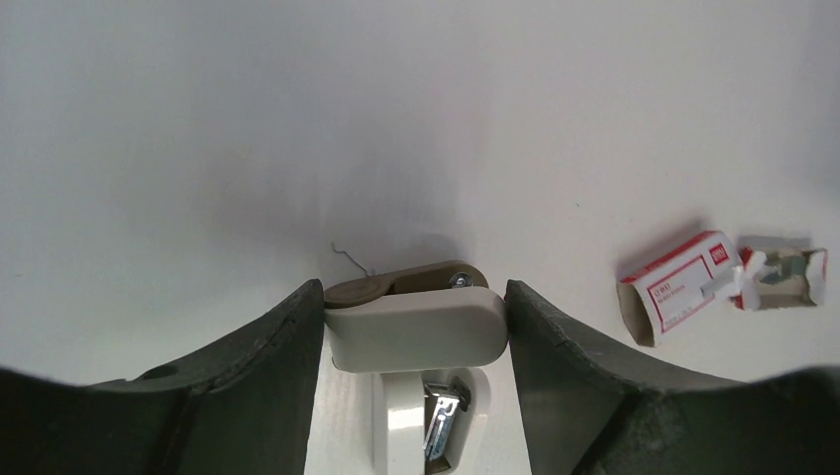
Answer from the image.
- For a 60 mm opening, is the small red-and-white cardboard box @ x=686, y=281 narrow enough? Return a boolean.
- True
- For this image, determine the depth of the small red-and-white cardboard box @ x=686, y=281. Use mm.
- Approximately 220 mm.
